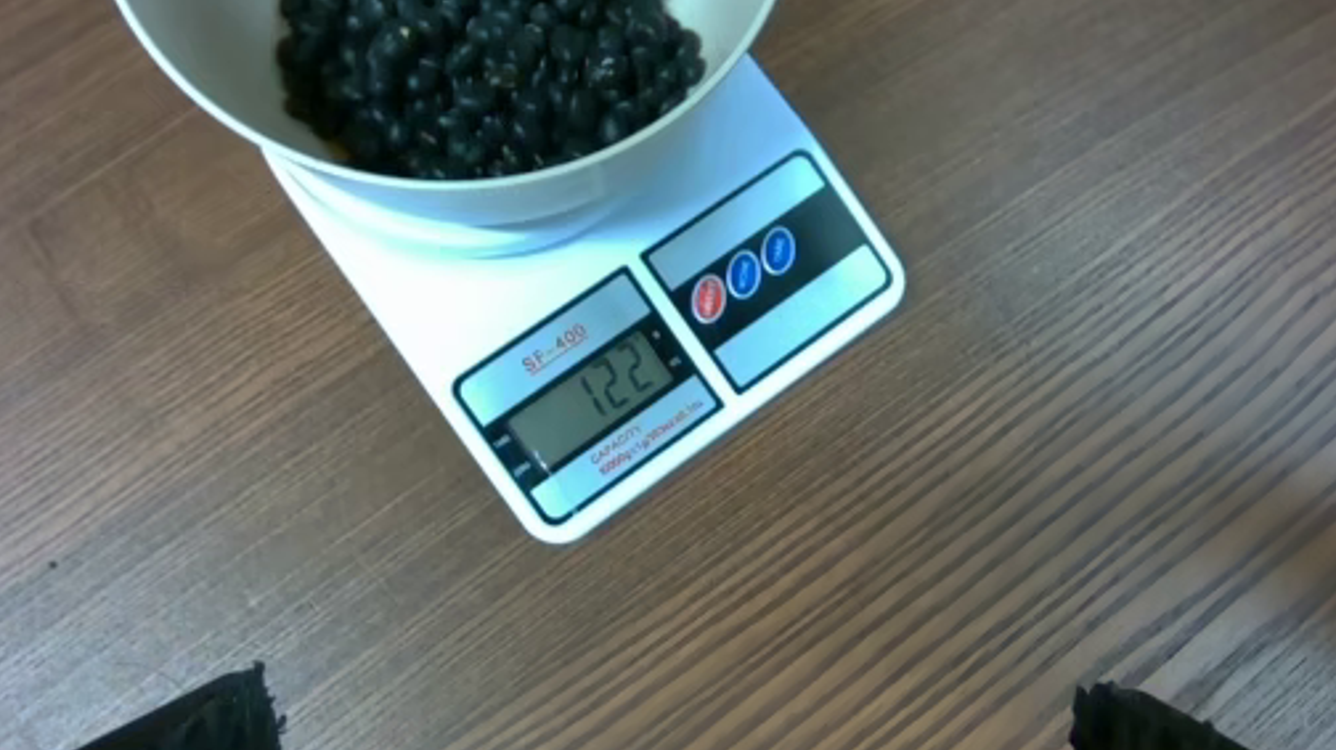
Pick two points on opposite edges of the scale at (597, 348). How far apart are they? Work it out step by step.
Physical span ≈ 14.9 cm
Edge pixels: (408, 360), (780, 96)
Span in the image = sqrt((780 - 408)^2 + (360 - 96)^2) = 456 px
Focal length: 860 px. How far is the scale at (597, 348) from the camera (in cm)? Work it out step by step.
Depth = focal length * physical span / span in the image = 860 * 14.9 / 456 = 28.1 cm
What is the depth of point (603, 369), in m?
0.272
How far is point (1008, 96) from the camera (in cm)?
32.2
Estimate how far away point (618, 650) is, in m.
0.279
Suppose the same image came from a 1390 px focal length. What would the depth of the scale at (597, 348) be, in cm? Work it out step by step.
Depth = focal length * physical span / span in the image = 1390 * 14.9 / 456 = 45.4 cm
